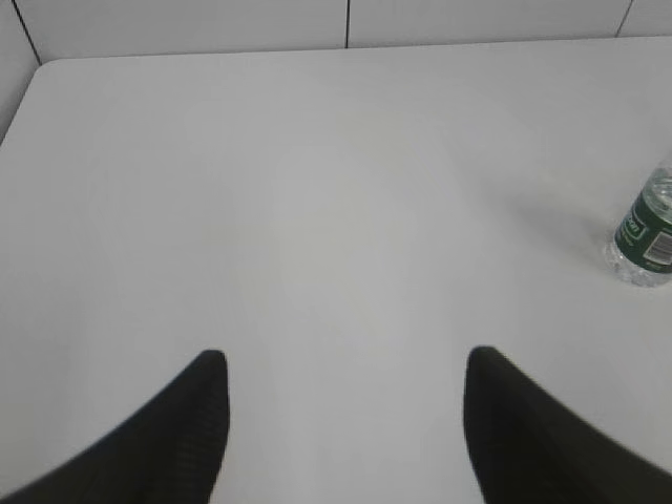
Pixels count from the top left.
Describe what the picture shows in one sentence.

Two dark gripper fingers reach over a mostly empty white surface, with a clear plastic bottle with a green label partly in view at the right edge.

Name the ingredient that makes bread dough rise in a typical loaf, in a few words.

Yeast

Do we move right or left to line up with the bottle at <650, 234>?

right

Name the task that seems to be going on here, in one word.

Unclear

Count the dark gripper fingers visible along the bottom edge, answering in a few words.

Two gripper fingers

